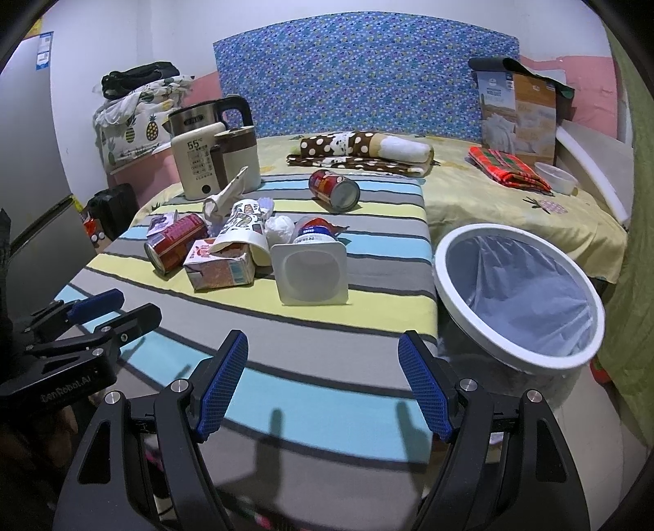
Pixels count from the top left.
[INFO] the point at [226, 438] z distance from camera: 5.1 in
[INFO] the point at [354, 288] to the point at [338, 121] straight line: 55.7 in
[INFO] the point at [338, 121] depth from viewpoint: 51.8 in
